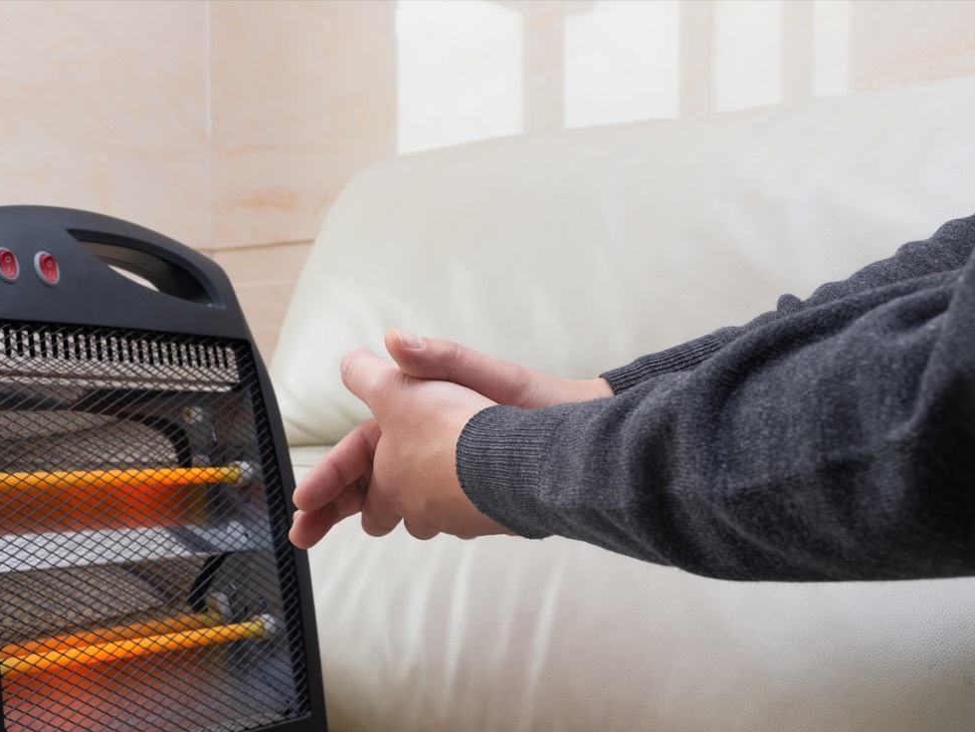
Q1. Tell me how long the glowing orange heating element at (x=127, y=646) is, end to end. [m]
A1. Roughly 0.174 m

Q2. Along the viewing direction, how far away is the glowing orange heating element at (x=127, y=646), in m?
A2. Roughly 0.987 m

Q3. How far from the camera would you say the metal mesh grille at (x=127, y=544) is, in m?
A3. Roughly 1.002 m

